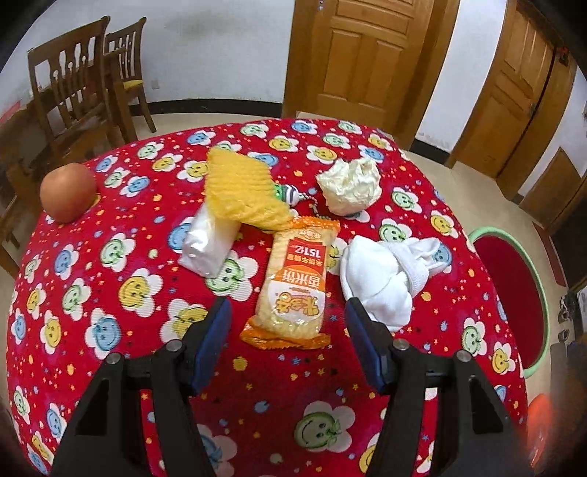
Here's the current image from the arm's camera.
- Between the spot at pixel <356, 284> and the spot at pixel <351, 71>, which is nearer the lens? Answer in a sentence.
- It's the spot at pixel <356, 284>.
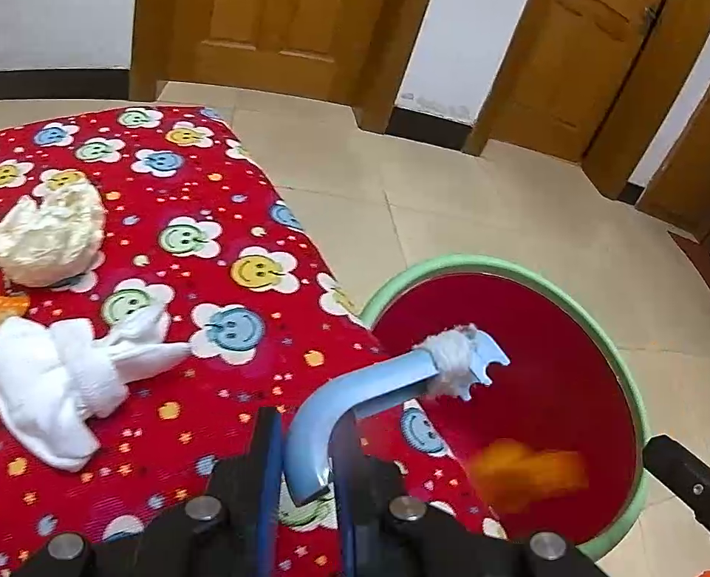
- Between the spot at pixel <442, 486> and the spot at pixel <448, 150>, which is nearer the lens? Answer in a sentence.
- It's the spot at pixel <442, 486>.
